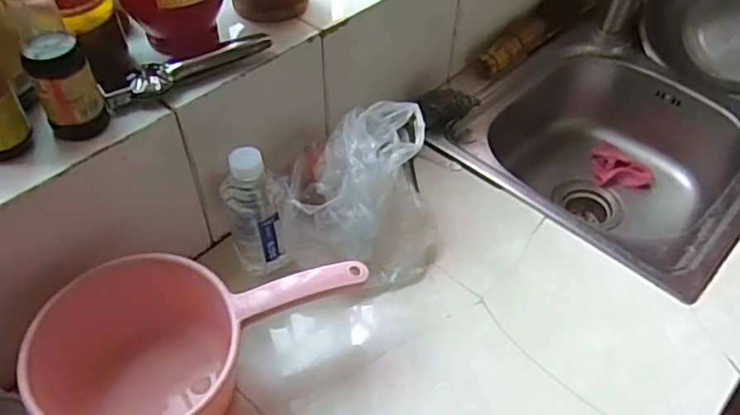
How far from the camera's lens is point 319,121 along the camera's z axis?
65.4 cm

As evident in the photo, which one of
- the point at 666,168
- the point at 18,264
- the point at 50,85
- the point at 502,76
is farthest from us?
the point at 666,168

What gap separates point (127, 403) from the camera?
1.789 feet

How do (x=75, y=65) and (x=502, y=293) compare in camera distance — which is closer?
(x=75, y=65)

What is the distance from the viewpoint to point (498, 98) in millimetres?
820

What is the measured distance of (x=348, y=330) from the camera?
58.5cm

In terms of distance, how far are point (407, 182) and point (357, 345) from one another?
0.215 meters

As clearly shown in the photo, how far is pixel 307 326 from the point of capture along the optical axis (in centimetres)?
58.6

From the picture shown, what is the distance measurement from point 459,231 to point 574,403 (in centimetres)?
21.2

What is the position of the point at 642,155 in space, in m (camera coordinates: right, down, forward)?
(0.420, -0.081, 0.926)

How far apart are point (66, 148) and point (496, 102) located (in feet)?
1.786

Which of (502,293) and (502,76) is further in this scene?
(502,76)

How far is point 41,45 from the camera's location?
1.417 ft

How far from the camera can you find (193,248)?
637 mm

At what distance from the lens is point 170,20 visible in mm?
546

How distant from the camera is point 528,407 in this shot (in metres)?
0.553

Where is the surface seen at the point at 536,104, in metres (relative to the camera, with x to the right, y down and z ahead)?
(0.265, -0.164, 0.954)

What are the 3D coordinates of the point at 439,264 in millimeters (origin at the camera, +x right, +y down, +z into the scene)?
(74, 61, 647)

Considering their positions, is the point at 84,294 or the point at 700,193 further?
the point at 700,193

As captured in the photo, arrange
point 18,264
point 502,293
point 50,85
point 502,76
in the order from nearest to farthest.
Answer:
1. point 50,85
2. point 18,264
3. point 502,293
4. point 502,76

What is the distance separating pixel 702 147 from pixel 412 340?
563mm

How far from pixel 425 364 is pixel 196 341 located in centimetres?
22.8

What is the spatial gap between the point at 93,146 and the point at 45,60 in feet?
0.251
